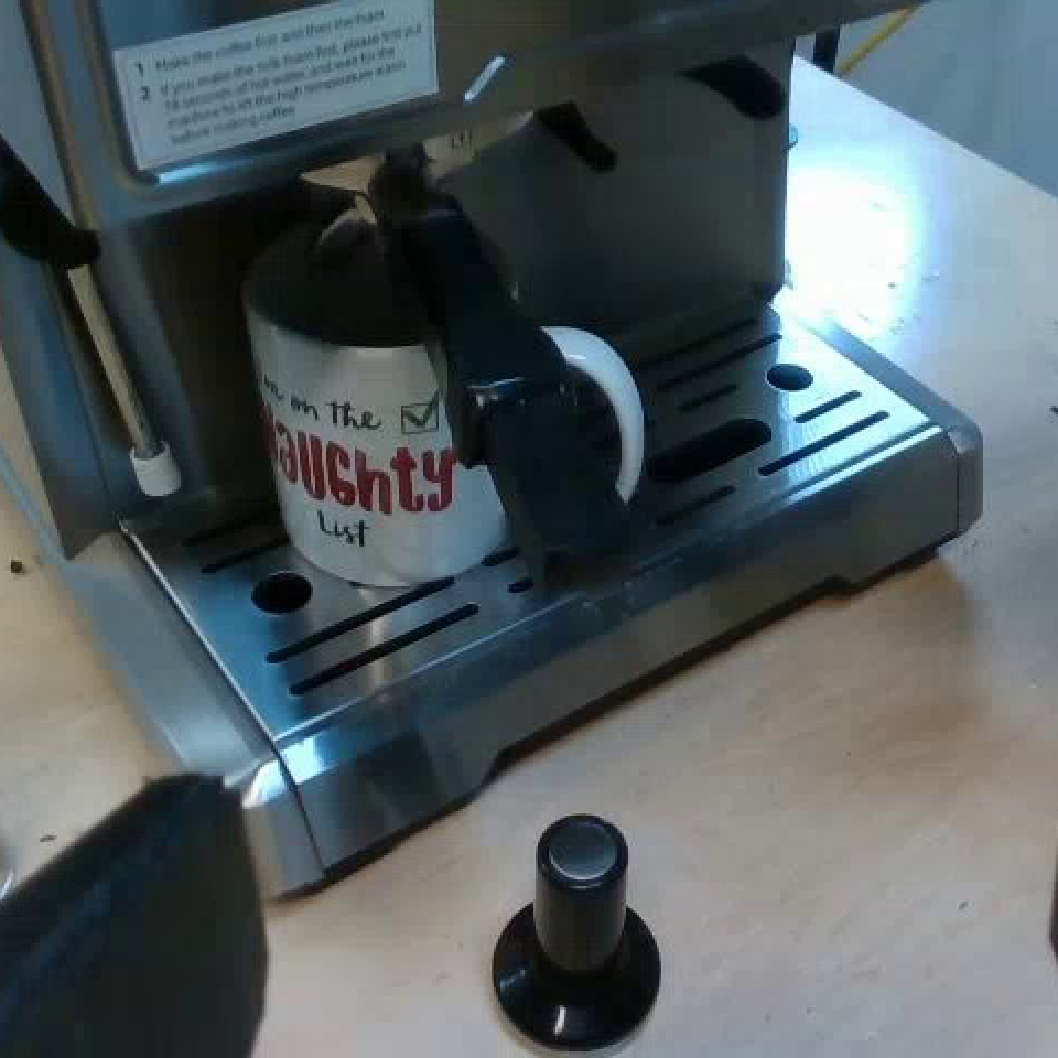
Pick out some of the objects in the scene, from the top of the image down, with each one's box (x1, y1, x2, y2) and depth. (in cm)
- black portafilter: [370, 156, 630, 582]; 28.2 cm
- white mug: [245, 276, 644, 586]; 40.1 cm
- black coffee tamper: [492, 816, 661, 1051]; 37.3 cm

